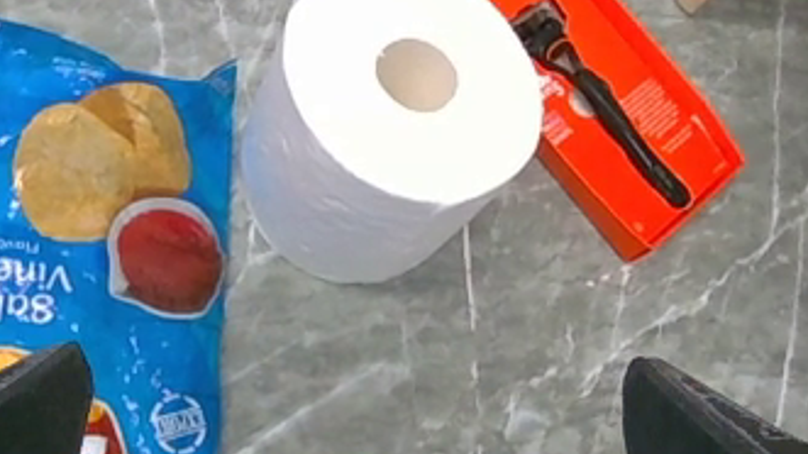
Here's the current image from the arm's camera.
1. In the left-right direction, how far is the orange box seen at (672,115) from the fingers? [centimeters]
About 16.1 centimeters to the right, I think.
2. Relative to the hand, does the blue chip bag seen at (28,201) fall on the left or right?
Left, that's it.
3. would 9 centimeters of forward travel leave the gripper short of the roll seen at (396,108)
yes
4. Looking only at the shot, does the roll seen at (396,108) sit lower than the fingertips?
No.
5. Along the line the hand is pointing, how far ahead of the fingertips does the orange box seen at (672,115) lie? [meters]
Roughly 0.327 meters ahead of the tips.
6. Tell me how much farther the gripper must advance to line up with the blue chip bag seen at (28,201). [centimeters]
17.5 centimeters from the fingertips.
